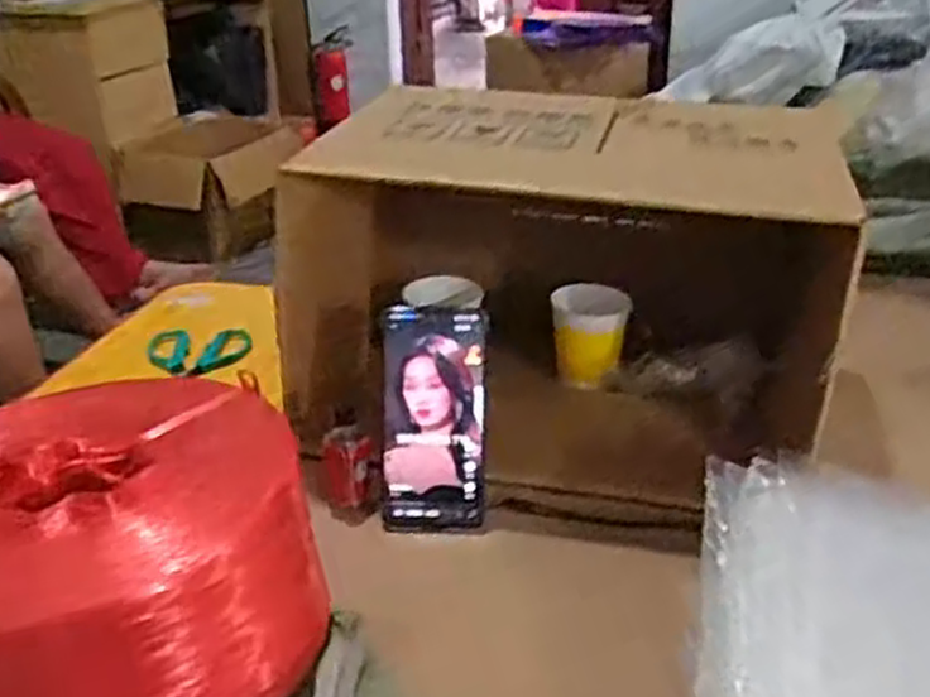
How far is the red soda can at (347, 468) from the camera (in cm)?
74.6
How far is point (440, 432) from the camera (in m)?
0.715
